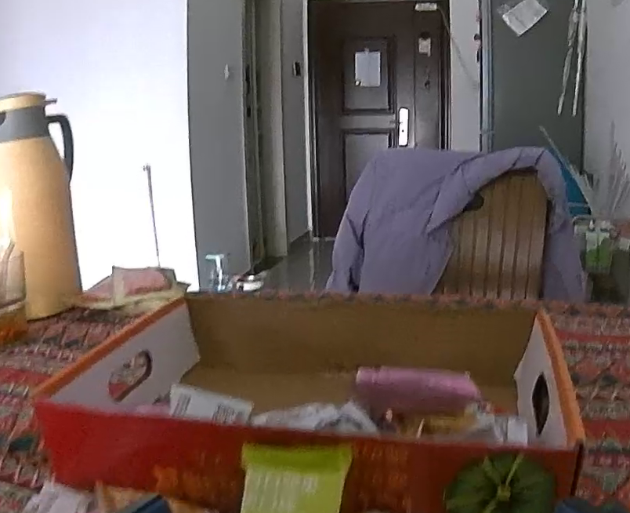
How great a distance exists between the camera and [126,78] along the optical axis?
2.873m

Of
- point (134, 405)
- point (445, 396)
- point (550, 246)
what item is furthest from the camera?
point (550, 246)

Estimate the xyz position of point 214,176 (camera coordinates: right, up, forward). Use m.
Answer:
(-0.558, 0.450, 3.205)

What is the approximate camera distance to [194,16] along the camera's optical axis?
283.7 cm

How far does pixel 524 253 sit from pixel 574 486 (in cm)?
102.1

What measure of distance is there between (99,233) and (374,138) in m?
2.565

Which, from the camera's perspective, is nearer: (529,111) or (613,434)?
(613,434)

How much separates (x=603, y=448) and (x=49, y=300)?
0.691m

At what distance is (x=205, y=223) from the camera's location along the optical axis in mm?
3132

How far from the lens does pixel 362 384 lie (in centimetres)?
31.5

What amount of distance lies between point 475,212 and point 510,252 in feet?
0.388

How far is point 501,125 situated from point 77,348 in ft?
9.210

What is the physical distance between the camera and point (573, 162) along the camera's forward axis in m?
2.894

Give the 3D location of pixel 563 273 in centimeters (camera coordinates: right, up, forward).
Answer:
(53.9, -2.4, 119.8)

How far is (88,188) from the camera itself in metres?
3.043

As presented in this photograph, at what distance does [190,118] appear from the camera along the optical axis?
2.886m

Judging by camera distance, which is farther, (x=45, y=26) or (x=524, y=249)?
(x=45, y=26)

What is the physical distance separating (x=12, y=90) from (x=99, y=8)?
73.0cm

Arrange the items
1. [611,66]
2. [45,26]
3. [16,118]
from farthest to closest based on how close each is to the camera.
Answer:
1. [45,26]
2. [611,66]
3. [16,118]

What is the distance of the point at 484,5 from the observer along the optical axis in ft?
9.334

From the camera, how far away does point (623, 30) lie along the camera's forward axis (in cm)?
201.3

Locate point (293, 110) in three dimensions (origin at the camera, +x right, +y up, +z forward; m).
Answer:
(-0.183, 1.180, 4.601)

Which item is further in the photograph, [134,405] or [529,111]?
[529,111]
